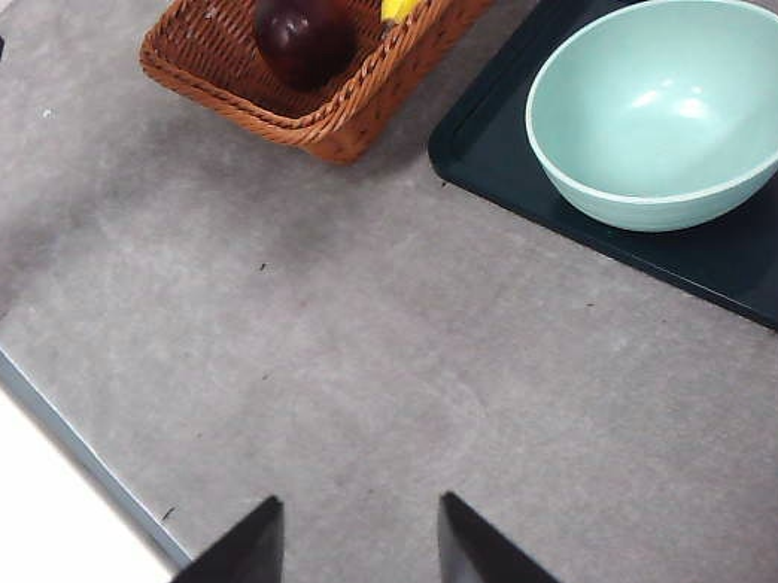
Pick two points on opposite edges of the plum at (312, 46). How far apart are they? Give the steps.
Real span ≈ 6.7 cm
Edges: (257, 46), (356, 46)
Apparent span = 356 - 257 = 99 px
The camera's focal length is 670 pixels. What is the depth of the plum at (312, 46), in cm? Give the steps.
Distance = focal length × real span / apparent span = 670 × 6.7 / 99 = 45.3 cm
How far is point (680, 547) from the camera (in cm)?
27.8
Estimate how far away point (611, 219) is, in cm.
32.3
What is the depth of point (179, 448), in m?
0.385
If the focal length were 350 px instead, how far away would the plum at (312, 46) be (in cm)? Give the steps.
Distance = focal length × real span / apparent span = 350 × 6.7 / 99 = 23.7 cm
